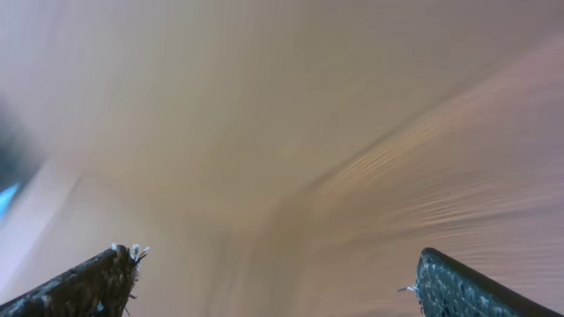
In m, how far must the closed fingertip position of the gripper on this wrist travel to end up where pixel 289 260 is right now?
0.56

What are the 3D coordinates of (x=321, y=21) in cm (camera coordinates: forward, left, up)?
(31.7, -4.7, 15.1)

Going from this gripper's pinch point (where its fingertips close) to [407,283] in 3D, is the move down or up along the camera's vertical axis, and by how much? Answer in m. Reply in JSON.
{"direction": "down", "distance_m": 0.109}

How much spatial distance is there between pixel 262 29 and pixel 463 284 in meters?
0.33

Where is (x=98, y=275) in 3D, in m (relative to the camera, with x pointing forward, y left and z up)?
(0.075, 0.048, -0.031)

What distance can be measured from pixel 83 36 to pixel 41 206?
0.88m

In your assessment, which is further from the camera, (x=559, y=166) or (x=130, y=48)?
(x=130, y=48)

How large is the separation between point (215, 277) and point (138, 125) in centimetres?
77.7

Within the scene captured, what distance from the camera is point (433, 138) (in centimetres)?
36.4

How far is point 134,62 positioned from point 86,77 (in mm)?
119

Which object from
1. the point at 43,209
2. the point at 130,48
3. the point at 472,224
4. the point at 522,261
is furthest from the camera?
the point at 43,209

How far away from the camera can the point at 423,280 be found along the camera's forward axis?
0.09 metres

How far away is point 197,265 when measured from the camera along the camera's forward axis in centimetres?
112.3

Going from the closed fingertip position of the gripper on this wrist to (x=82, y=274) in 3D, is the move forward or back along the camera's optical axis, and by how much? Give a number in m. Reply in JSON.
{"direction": "back", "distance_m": 0.024}

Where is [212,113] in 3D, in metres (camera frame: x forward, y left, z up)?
(0.495, 0.115, 0.076)

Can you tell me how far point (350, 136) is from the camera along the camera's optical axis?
47.8 centimetres

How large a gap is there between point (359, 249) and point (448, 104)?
23.3 centimetres

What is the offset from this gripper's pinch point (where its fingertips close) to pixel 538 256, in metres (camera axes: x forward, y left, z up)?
(0.127, -0.203, -0.043)

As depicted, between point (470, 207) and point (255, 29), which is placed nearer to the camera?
point (470, 207)

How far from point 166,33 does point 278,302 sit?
53.2 cm

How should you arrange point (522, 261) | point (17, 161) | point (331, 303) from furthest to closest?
point (17, 161) → point (331, 303) → point (522, 261)

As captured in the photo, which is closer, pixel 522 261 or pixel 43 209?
pixel 522 261

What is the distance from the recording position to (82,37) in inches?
15.79

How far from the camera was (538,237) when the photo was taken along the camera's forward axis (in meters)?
0.23

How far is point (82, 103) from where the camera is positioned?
0.55 meters

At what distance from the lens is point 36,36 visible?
16.44 inches

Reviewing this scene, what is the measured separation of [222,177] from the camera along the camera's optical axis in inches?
27.94
